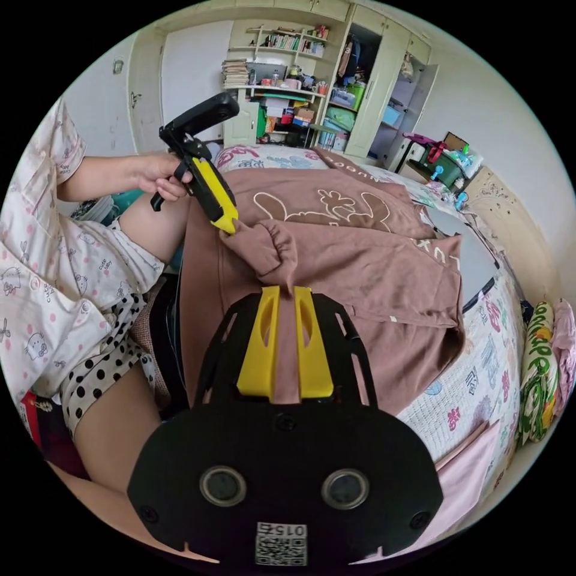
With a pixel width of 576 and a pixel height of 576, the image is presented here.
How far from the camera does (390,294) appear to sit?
0.817 feet

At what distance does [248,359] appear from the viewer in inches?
2.84

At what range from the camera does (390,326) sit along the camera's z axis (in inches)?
8.82

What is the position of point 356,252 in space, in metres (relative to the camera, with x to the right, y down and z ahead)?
(0.122, -0.072, 0.276)

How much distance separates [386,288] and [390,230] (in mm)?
194

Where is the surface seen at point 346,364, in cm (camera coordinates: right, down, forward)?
(2.7, 3.1, 6.8)

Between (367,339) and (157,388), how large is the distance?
0.50 meters

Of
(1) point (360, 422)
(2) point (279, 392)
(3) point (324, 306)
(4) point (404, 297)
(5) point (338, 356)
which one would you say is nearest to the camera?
(1) point (360, 422)

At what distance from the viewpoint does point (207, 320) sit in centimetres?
19.1

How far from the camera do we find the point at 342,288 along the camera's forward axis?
0.772ft

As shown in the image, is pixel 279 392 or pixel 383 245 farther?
pixel 383 245

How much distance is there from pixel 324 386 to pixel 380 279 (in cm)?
25.0

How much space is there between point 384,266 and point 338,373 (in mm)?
272

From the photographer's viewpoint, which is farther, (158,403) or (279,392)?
(158,403)

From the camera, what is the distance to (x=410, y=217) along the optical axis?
420 mm

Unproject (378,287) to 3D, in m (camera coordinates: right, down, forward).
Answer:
(0.150, -0.011, 0.250)

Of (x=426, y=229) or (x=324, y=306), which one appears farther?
(x=426, y=229)

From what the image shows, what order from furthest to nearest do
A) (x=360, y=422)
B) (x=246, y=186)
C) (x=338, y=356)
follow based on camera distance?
1. (x=246, y=186)
2. (x=338, y=356)
3. (x=360, y=422)

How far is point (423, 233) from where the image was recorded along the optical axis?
38.7 centimetres

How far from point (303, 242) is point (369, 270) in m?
0.12

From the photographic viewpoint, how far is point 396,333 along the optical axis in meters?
0.22

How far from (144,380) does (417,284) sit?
64.2cm
